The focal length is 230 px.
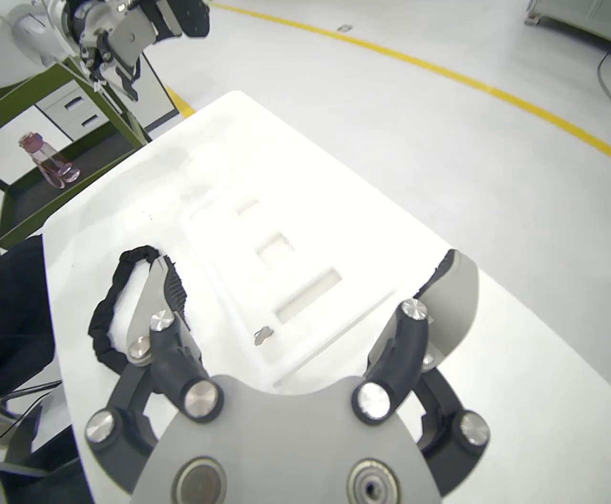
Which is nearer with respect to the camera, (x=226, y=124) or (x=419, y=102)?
(x=226, y=124)

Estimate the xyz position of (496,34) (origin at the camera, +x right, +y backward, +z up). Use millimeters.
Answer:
(1594, -1546, 1655)

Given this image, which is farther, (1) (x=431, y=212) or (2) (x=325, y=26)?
(2) (x=325, y=26)

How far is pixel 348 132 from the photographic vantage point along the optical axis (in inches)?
50.50

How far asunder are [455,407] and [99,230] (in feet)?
2.03

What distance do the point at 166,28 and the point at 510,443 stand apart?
2.009 ft

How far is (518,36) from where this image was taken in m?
1.51

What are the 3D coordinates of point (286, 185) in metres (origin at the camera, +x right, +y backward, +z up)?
(-0.016, -0.376, 0.097)

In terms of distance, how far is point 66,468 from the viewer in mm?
511

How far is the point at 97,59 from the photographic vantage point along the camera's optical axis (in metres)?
0.24

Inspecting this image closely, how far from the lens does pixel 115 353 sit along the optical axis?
0.33 meters

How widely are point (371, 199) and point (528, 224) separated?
100.2 centimetres

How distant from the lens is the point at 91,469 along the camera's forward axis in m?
0.28

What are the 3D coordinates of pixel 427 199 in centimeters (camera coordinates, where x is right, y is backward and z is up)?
(60.4, -101.1, 20.4)

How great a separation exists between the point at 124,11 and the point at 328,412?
0.41m

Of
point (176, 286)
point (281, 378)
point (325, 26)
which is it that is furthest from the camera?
point (325, 26)

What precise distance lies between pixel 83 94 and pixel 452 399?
2023mm

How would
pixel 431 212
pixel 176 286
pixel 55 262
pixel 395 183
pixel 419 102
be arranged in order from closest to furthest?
pixel 176 286
pixel 55 262
pixel 431 212
pixel 395 183
pixel 419 102

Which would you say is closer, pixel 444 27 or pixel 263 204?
pixel 263 204

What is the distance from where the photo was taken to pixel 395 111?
130.0 centimetres

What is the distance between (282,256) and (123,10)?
0.35m

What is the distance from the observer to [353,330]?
0.868 feet

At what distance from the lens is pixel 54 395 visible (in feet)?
1.91
